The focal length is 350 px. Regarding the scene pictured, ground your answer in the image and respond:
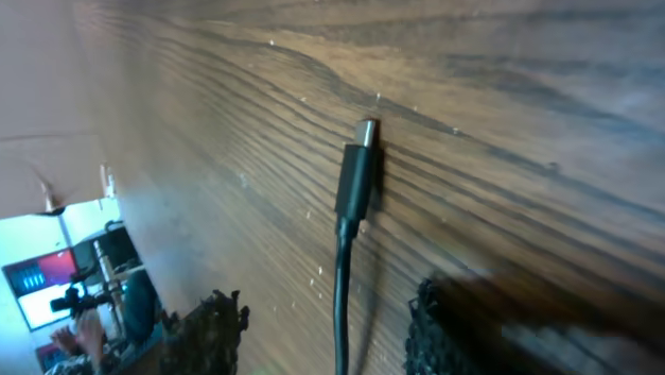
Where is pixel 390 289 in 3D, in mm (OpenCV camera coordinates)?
(18, 31, 107)

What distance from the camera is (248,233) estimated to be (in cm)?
18.5

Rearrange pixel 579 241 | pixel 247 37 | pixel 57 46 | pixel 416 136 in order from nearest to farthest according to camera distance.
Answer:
pixel 579 241 → pixel 416 136 → pixel 247 37 → pixel 57 46

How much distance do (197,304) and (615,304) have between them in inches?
13.34

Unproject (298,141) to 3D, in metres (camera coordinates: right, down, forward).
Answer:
(-0.013, -0.017, 0.127)

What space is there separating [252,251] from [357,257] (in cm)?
8.9

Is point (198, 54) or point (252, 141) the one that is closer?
point (252, 141)

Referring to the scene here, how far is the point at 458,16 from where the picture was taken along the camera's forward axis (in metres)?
0.070

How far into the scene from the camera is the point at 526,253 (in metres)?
0.071

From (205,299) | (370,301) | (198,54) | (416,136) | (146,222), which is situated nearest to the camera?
(416,136)

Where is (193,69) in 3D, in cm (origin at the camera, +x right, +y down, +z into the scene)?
(-7.8, -6.6, 19.2)

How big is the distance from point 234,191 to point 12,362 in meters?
3.588

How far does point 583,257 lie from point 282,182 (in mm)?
105

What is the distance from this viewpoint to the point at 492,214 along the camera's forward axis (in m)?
0.075

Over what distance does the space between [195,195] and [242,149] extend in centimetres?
10.2

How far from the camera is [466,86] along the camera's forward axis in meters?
0.073

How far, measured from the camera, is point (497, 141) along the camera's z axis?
0.231ft

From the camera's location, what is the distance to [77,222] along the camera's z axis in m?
3.097

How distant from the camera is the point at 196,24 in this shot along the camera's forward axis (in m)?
0.174

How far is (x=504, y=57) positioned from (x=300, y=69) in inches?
2.66

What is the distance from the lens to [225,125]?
175mm

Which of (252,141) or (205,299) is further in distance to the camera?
(205,299)
